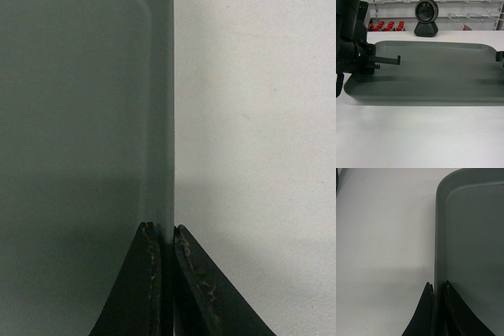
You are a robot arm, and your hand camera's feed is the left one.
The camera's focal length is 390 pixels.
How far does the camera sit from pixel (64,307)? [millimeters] It's about 104 mm away.
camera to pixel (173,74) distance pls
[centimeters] Roughly 12.7 cm from the viewpoint.
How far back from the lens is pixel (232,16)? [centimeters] Estimated at 15.8 cm.
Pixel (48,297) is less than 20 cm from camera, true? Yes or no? yes
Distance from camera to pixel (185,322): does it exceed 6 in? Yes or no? no
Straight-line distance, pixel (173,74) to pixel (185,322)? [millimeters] Close to 77 mm.
